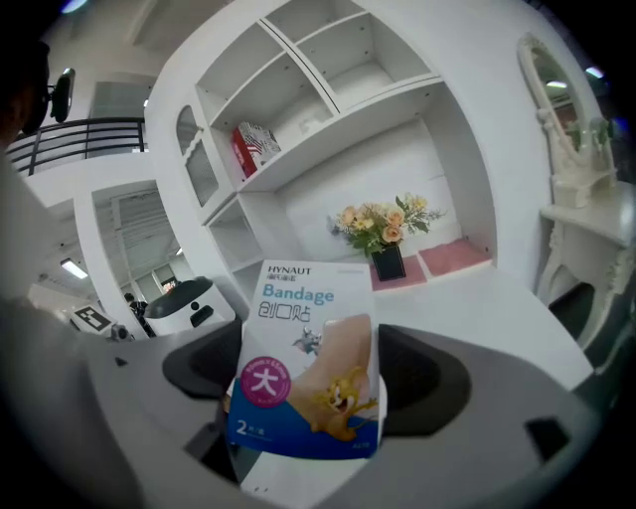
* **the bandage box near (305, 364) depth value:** 7.1 centimeters
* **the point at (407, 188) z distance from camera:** 48.6 centimeters
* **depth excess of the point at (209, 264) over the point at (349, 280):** 106.0 centimeters
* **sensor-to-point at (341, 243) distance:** 66.9 centimeters
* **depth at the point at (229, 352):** 6.4 centimeters
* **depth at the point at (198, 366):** 4.2 centimeters
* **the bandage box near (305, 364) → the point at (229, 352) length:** 4.1 centimeters
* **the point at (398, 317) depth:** 33.5 centimeters
